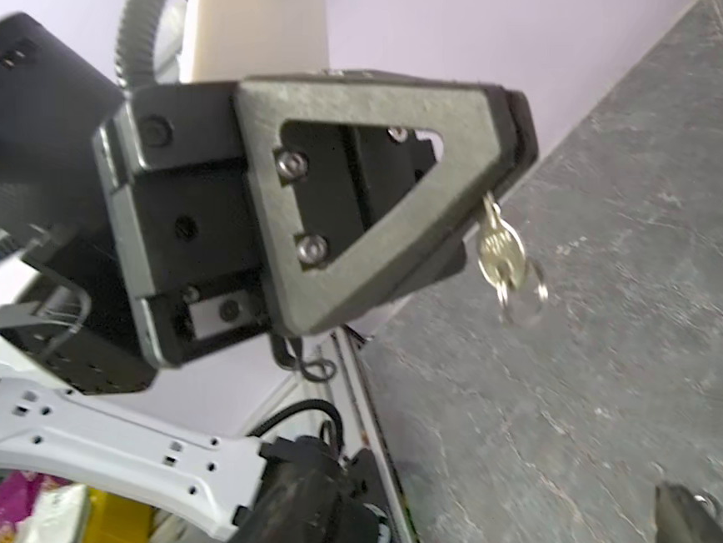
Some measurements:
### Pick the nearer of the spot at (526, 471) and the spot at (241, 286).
spot at (241, 286)

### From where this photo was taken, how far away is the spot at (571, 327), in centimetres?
53

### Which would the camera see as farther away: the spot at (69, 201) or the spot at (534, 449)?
spot at (534, 449)

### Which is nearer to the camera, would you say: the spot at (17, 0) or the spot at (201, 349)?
spot at (201, 349)

